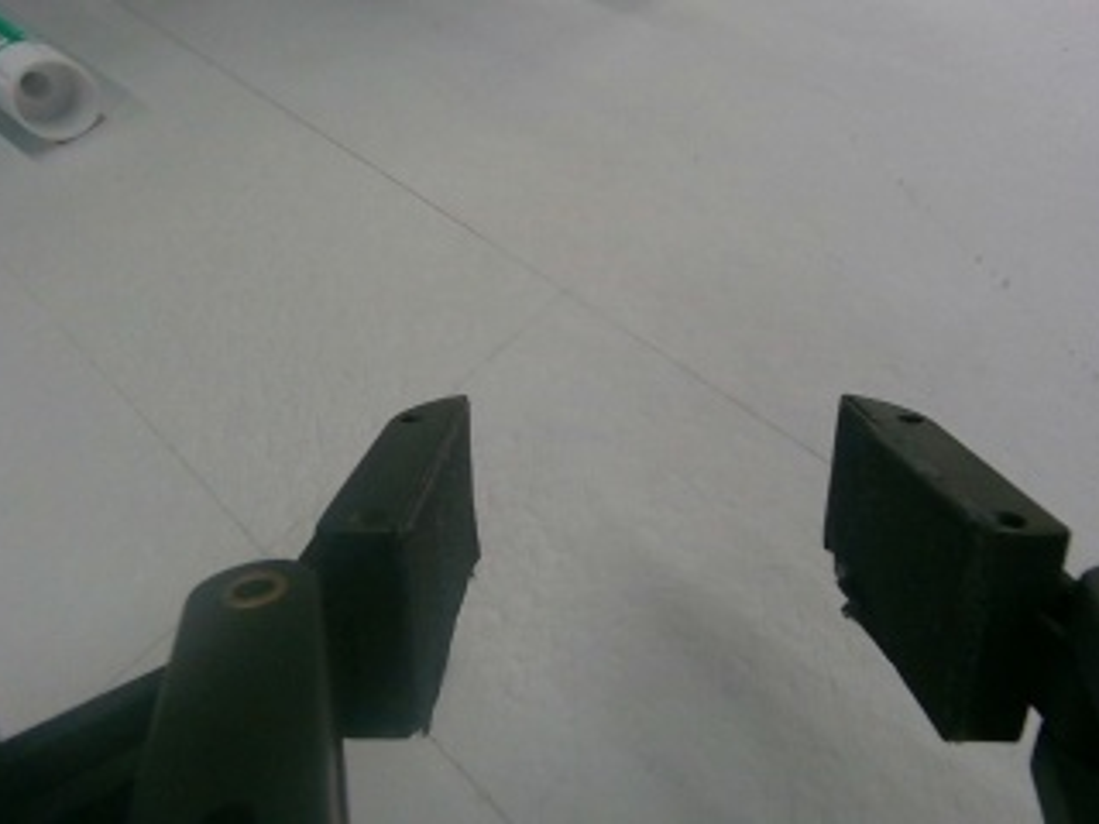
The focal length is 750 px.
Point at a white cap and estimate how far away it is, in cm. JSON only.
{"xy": [42, 87], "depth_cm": 22.5}
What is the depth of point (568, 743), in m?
0.132
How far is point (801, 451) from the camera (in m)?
0.161
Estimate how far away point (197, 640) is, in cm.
6.2
